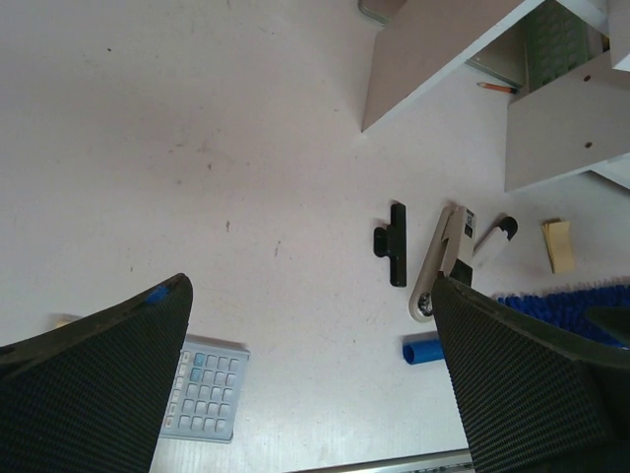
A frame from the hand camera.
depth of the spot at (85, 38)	364 mm
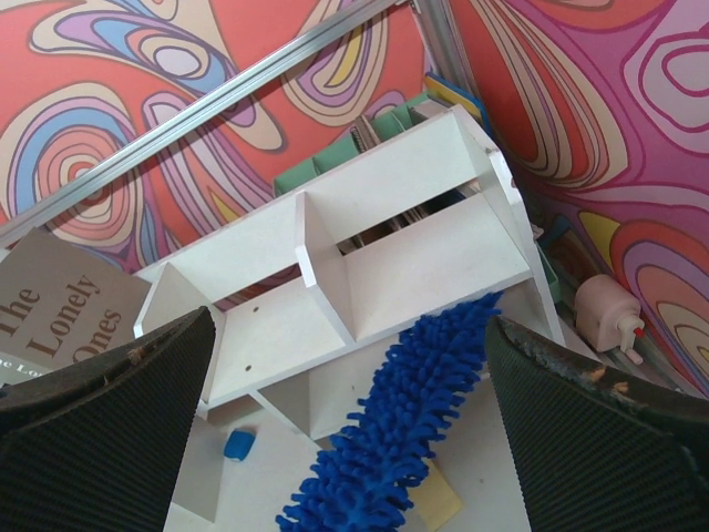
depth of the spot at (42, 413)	68 mm
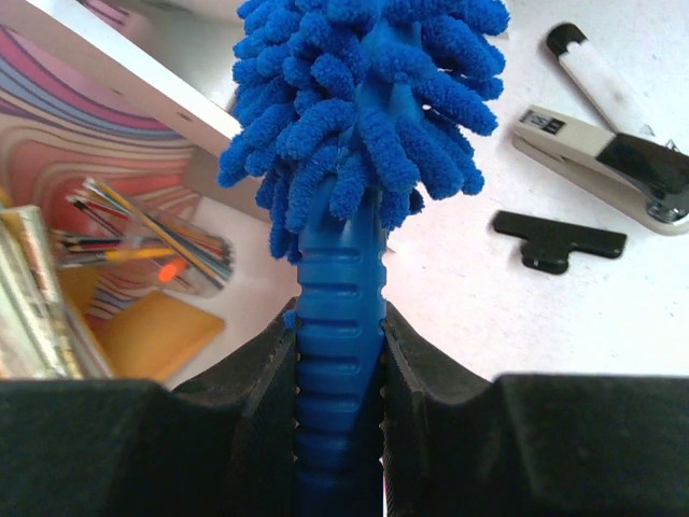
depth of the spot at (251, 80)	118 mm
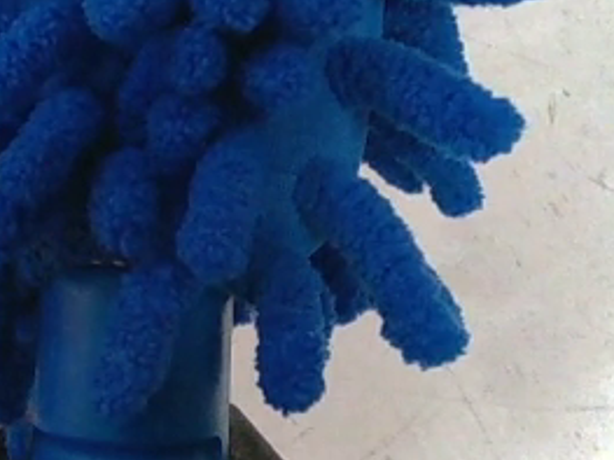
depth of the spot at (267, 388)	104 mm
